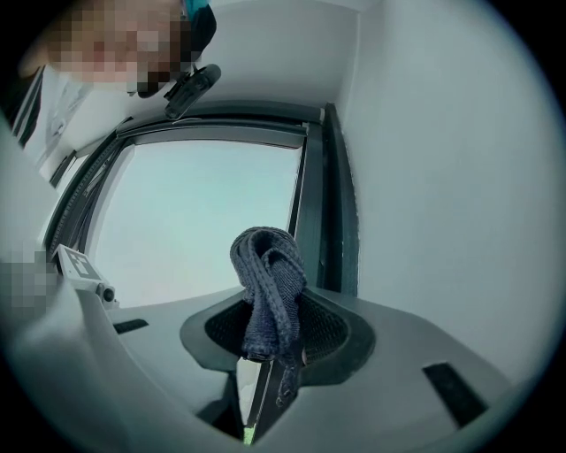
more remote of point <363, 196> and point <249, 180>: point <249, 180>
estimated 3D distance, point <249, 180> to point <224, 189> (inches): 2.9
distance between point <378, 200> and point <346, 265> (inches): 2.7
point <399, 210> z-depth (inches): 3.2
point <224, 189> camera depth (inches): 13.0
